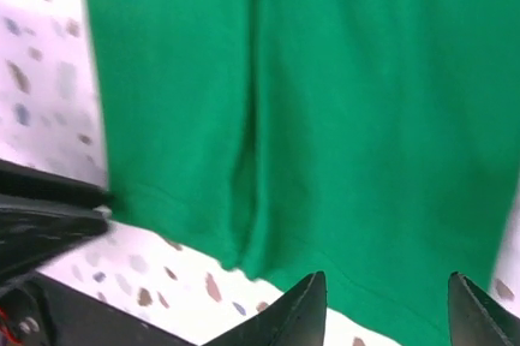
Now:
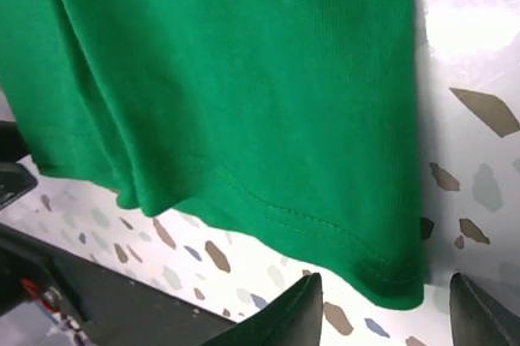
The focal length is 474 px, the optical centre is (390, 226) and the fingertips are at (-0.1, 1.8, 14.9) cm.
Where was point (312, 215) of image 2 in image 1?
[393, 299]
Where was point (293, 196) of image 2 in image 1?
[382, 284]
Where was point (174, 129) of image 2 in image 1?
[292, 219]
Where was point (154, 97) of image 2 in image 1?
[288, 196]
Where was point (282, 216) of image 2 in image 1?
[366, 296]
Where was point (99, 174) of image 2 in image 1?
[189, 234]
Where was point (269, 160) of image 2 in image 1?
[375, 257]
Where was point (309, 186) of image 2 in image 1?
[401, 280]
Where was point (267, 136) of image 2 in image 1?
[380, 242]
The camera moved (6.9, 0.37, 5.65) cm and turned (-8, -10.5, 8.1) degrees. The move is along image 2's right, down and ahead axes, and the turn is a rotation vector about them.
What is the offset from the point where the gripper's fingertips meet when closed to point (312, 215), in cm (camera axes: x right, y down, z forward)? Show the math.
Same point in image 1: (393, 299)
Lens distortion: small
With the camera's turn undone = (393, 299) rotated by (8, 10.5, -8.1) degrees = (486, 226)
Parallax in x = 486 - 312 = 174 px
Pixels from centre = 486 - 390 = 96 px
Depth = (focal length * move right - pixels from centre * move ahead) / parallax = (474 * 6.9 - 96 * 5.65) / 174 = (3270.6 - 542.4) / 174 = 2728.2 / 174 = 15.7 cm
Right of the camera = (x - centre x) * depth / focal length = (312 - 390) * 15.7 / 474 = -2.6 cm
Down from the camera = (y - centre y) * depth / focal length = (215 - 226) * 15.7 / 474 = -0.4 cm
Offset = (right, down, depth) - fingertips = (-2.6, -0.4, 15.7) - (-0.1, 1.8, 14.9) = (-2.5, -2.2, 0.8) cm
Would the fingertips close on that exact spot? no
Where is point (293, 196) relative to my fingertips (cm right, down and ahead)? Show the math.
Same point in image 1: (382, 284)
Lens distortion: small
With the camera's turn undone = (382, 284) rotated by (8, 10.5, -8.1) degrees = (473, 212)
Parallax in x = 473 - 293 = 180 px
Pixels from centre = 473 - 390 = 83 px
Depth = (focal length * move right - pixels from centre * move ahead) / parallax = (474 * 6.9 - 83 * 5.65) / 180 = (3270.6 - 468.95) / 180 = 2801.65 / 180 = 15.6 cm
Right of the camera = (x - centre x) * depth / focal length = (293 - 390) * 15.6 / 474 = -3.2 cm
Down from the camera = (y - centre y) * depth / focal length = (196 - 226) * 15.6 / 474 = -1.0 cm
Offset = (right, down, depth) - fingertips = (-3.2, -1.0, 15.6) - (-0.1, 1.8, 14.9) = (-3.1, -2.8, 0.7) cm
Would the fingertips close on that exact spot? no
